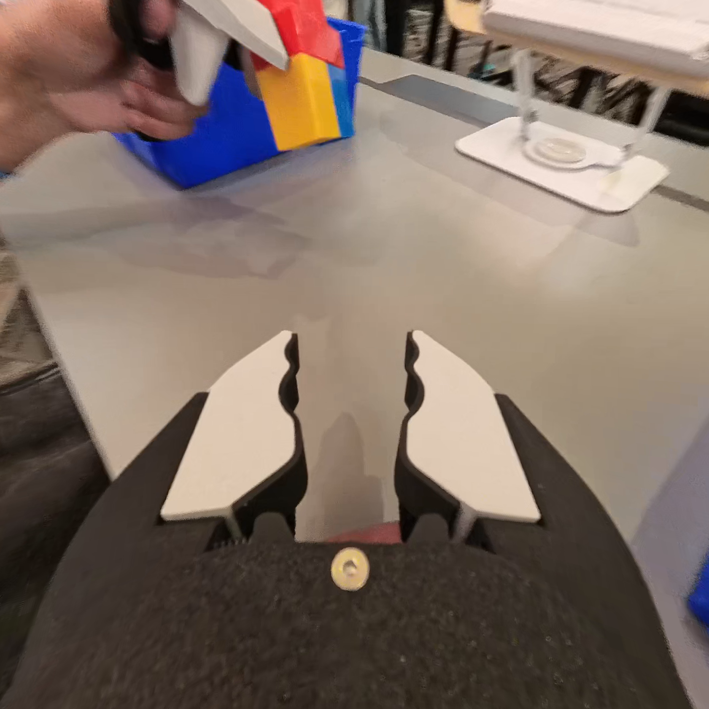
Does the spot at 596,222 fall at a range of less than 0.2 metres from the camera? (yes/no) No.
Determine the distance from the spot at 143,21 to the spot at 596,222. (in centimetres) Approx. 40.4 centimetres.
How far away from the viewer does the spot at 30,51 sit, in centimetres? Approx. 19.3 centimetres.
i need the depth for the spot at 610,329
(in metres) Approx. 0.243 metres.
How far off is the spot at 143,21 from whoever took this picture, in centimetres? Approx. 16.0 centimetres.
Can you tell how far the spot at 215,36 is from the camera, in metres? Approx. 0.160 metres.
